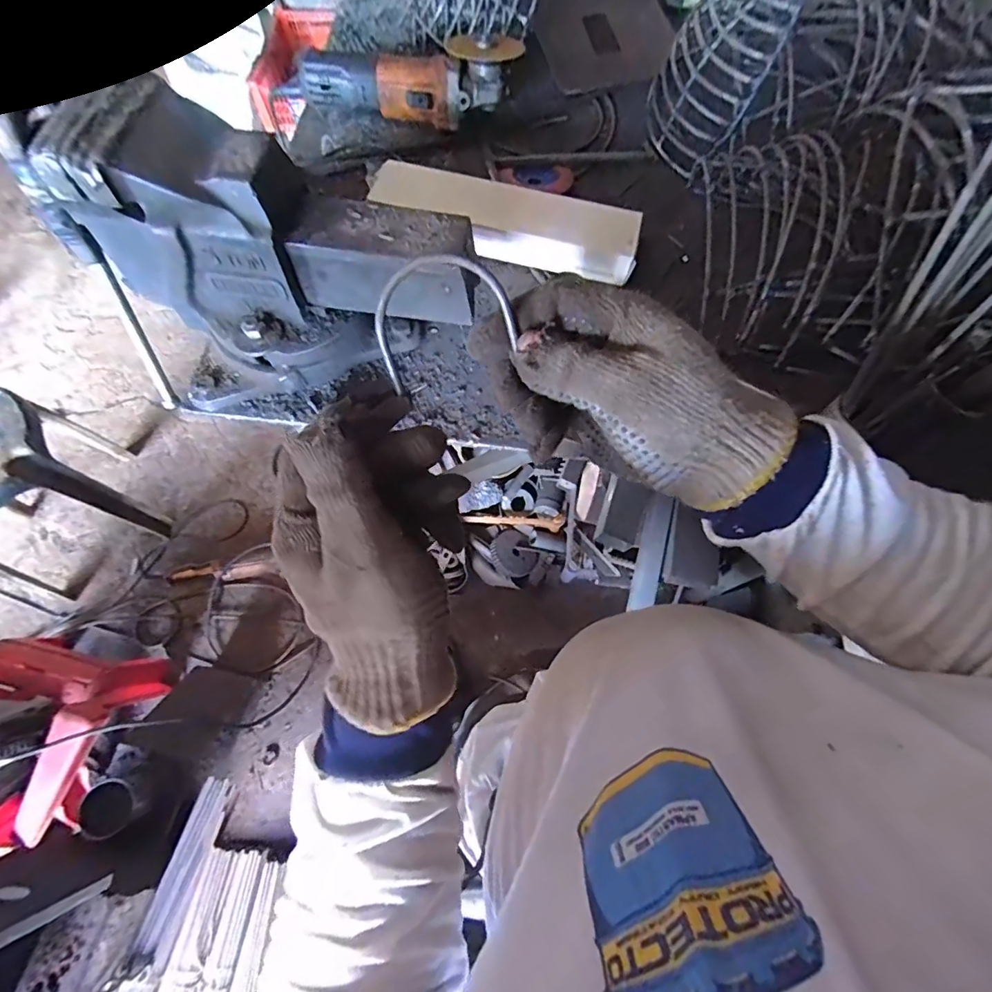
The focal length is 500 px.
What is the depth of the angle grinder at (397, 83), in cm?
63.6
